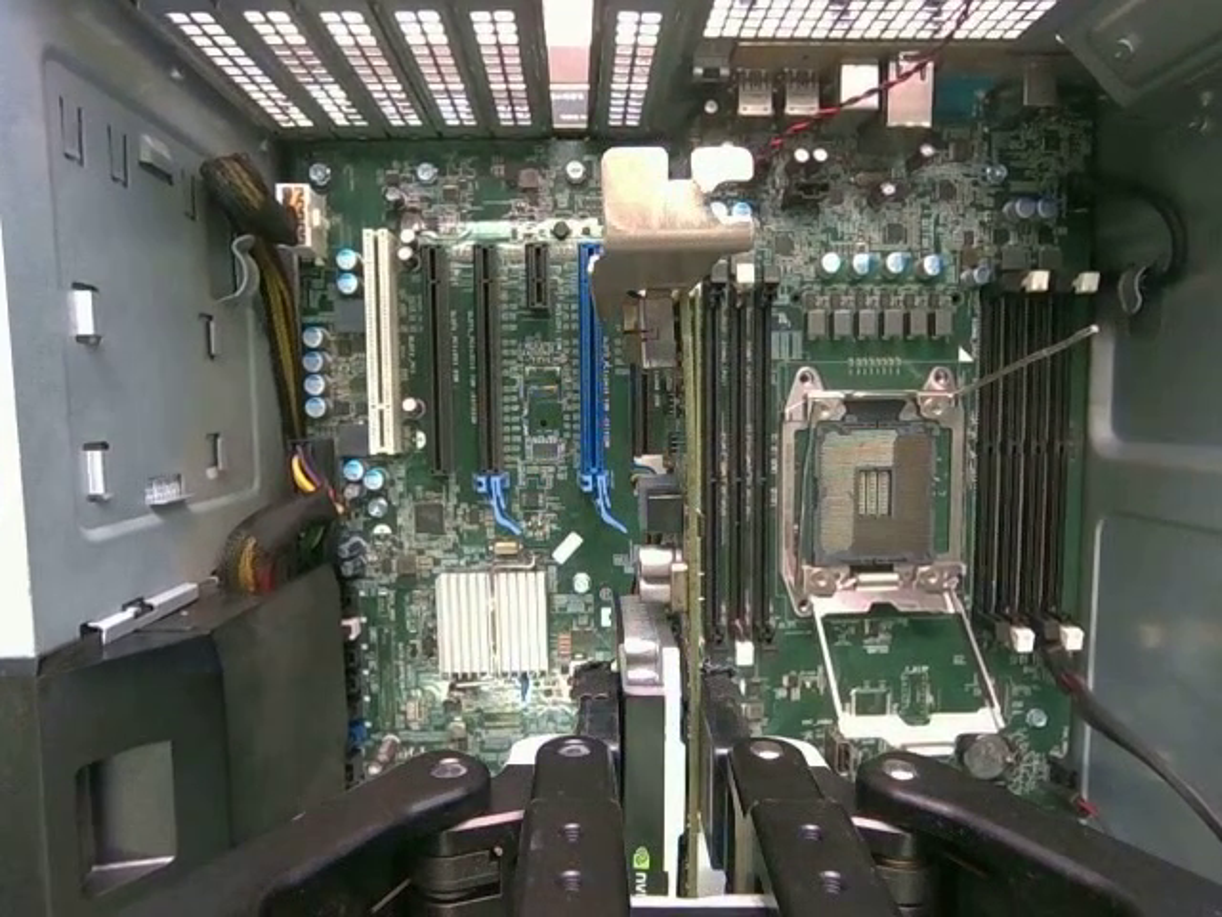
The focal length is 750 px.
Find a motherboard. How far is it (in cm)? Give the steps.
Location: (510, 449)
Edge pixels: (311, 433), (1078, 446)
Size in pixels = √((1078 − 311)² + (446 − 433)²) = 767 px
Real size ≈ 31.4 cm
Depth = focal length × real size / size in pixels = 750 × 31.4 / 767 = 30.7 cm
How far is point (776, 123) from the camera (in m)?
0.291
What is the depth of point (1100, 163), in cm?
30.0
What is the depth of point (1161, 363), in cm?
27.7
